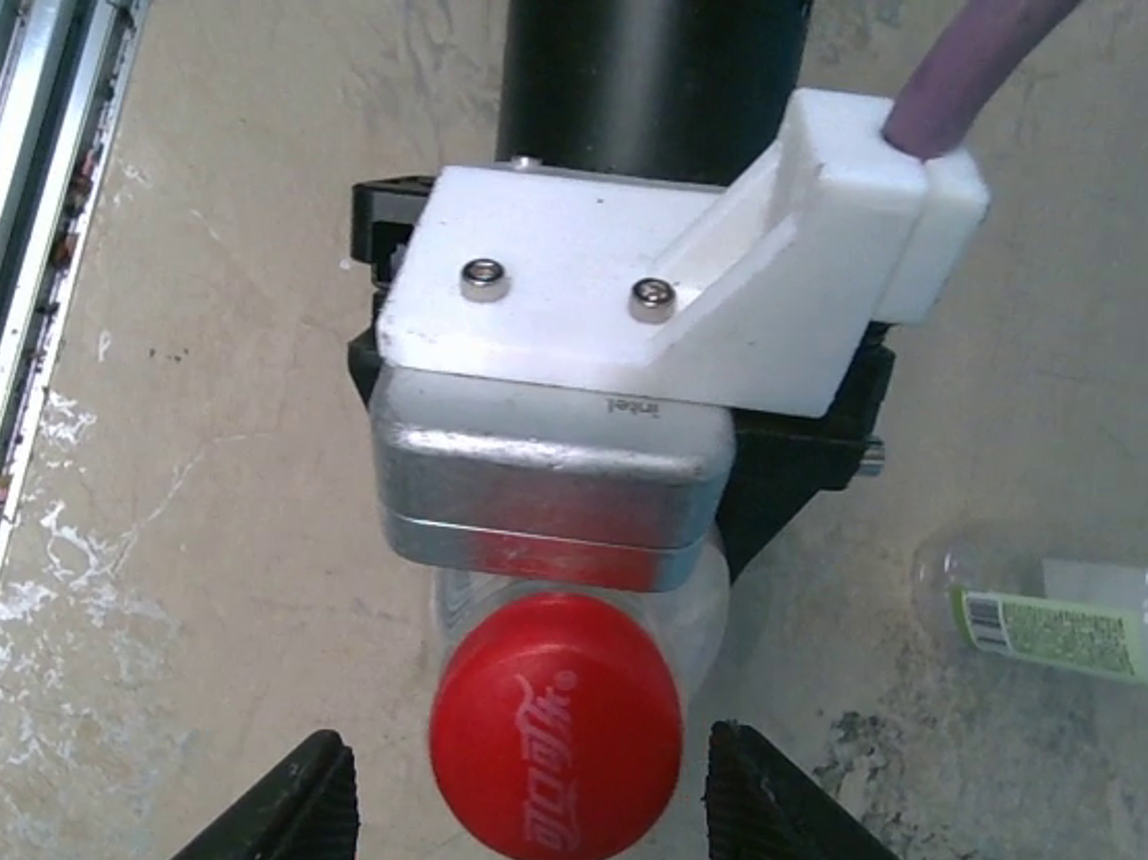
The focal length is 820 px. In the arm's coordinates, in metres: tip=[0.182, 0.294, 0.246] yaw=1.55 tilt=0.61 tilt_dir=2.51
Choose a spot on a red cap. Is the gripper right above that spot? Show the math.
Red cap: pixel (554, 734)
Going straight down, the gripper lands at: (533, 769)
Gap right in the picture ~ 0.001 m
Gap up in the picture ~ 0.005 m
Picture right, in the arm's axes = (cos(yaw), sin(yaw)) = (cos(1.55), sin(1.55)) = (0.021, 1.000)
Picture up, in the arm's axes = (-sin(yaw), cos(yaw)) = (-1.000, 0.021)
Move = gap right * picture right + gap up * picture up = 0.001 * (0.021, 1.000) + 0.005 * (-1.000, 0.021) = (-0.005, 0.001) m
Target = tip + move = (0.182, 0.294) + (-0.005, 0.001) = (0.177, 0.295) m
Length of the move = sqrt((-0.005)**2 + 0.001**2) = 0.005 m
Lined up (within 0.02 m)? 0.005 < 0.02, so yes
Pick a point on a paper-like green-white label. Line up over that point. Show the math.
Paper-like green-white label: pixel (1084, 637)
Going straight down, the gripper lands at: (533, 769)
Gap right in the picture ~ 0.300 m
Gap up in the picture ~ -0.029 m (measured in the arm's xy plane; from this camera angle, the point appears above the landing spot)
Picture right, in the arm's axes = (cos(yaw), sin(yaw)) = (cos(1.55), sin(1.55)) = (0.021, 1.000)
Picture up, in the arm's axes = (-sin(yaw), cos(yaw)) = (-1.000, 0.021)
Move = gap right * picture right + gap up * picture up = 0.300 * (0.021, 1.000) + (-0.029) * (-1.000, 0.021) = (0.035, 0.299) m
Target = tip + move = (0.182, 0.294) + (0.035, 0.299) = (0.217, 0.593) m
Length of the move = sqrt(0.035**2 + 0.299**2) = 0.301 m
Lined up before the move (within 0.02 m)? 0.301 >= 0.02, so no
